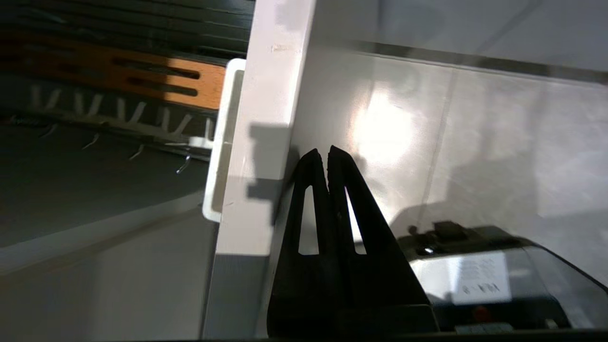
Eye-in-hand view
distant one of the spot at pixel (528,232), the spot at pixel (534,315): spot at pixel (528,232)
more distant of the spot at pixel (471,291) / the spot at pixel (498,224): spot at pixel (498,224)
camera-nearest of the spot at pixel (64,234) and the spot at pixel (518,315): spot at pixel (64,234)
lens-to-spot at pixel (414,166) distance (inches): 31.8
3D dist the spot at pixel (471,291) to the spot at pixel (518,315) (inches): 3.5
